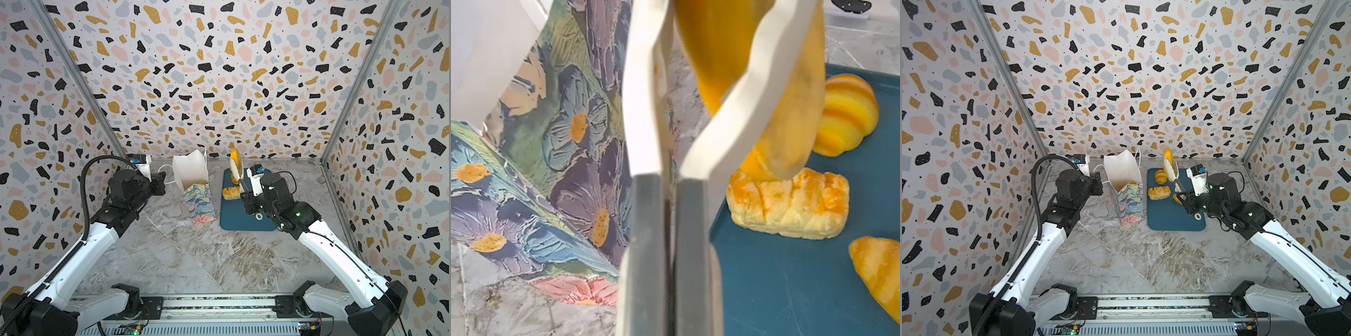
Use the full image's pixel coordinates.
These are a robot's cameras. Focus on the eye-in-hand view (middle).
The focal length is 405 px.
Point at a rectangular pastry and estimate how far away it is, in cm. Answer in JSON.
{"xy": [788, 202], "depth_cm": 36.6}
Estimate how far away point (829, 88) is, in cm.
41.2
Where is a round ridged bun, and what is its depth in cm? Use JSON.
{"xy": [847, 113], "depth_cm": 39.8}
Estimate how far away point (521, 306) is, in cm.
44.1
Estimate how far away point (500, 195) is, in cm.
27.0
